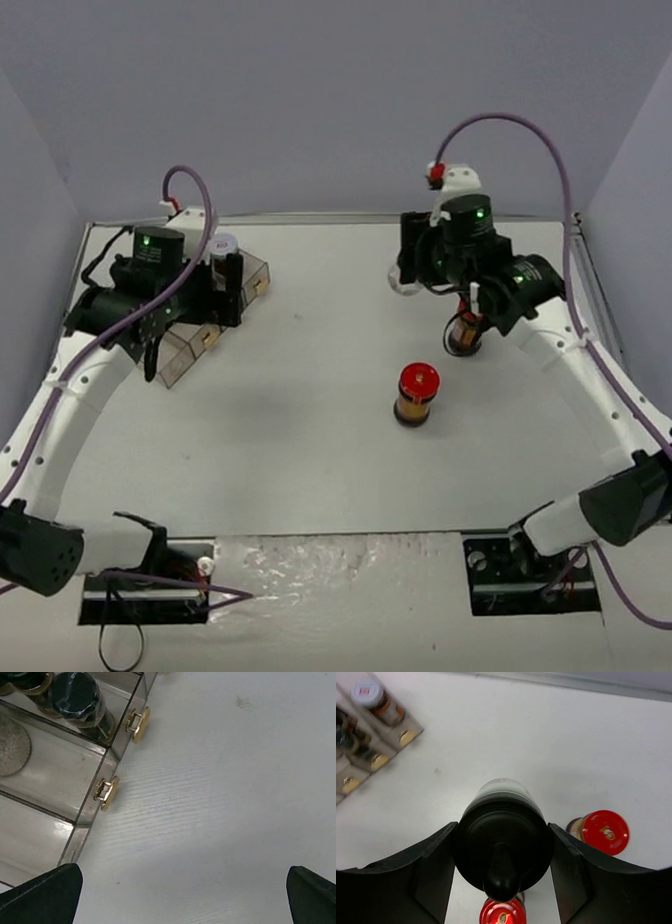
Is the tool tip left of the tray located at (84, 821)? True or false? false
find the forward offset of the tray located at (84, 821) from the fingertips along the tool axis
[centimeters] Answer in a sentence. It's 14.8 centimetres.
